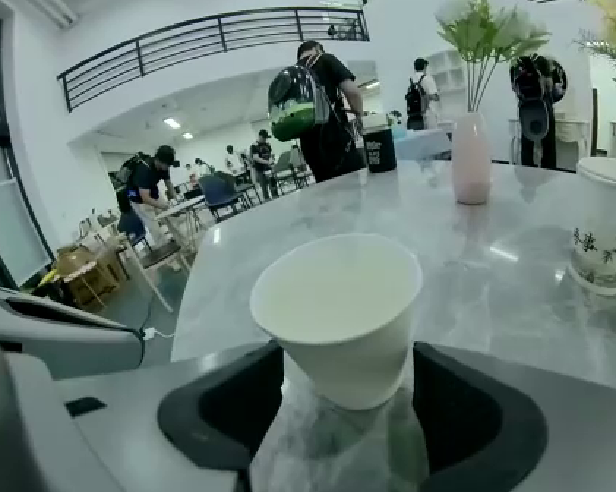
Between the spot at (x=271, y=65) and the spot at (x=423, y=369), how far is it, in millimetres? Around 4582 millimetres, point to point.
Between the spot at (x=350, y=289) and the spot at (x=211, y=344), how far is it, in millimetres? Around 152 millimetres, point to point.
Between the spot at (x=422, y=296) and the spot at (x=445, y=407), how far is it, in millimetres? Around 101 millimetres, point to point.
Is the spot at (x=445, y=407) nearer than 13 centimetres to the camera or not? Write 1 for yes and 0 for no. 1
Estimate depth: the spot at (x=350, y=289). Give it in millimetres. I'd say 93 millimetres.
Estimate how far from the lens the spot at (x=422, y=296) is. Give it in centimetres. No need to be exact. About 16 centimetres.
